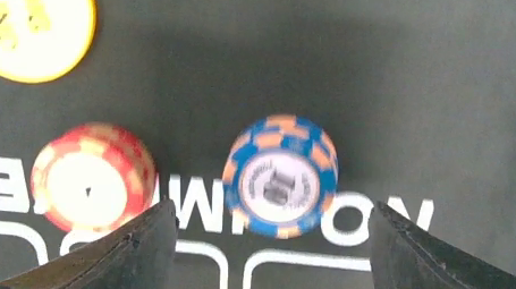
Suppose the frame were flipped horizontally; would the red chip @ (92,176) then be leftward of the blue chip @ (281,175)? no
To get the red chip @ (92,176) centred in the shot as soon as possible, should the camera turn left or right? left
